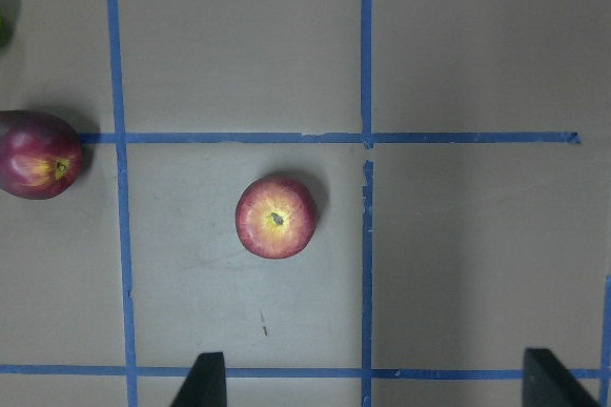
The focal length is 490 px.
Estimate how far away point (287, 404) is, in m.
0.457
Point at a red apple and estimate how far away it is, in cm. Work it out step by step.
Pixel: (275, 216)
Endpoints: (276, 176), (276, 258)
Size in pixels = 258 - 176 = 82 px
Real size ≈ 6.5 cm
Distance = focal length * real size / size in pixels = 490 * 6.5 / 82 = 38.8 cm
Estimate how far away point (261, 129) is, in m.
0.415
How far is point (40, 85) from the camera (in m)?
0.411
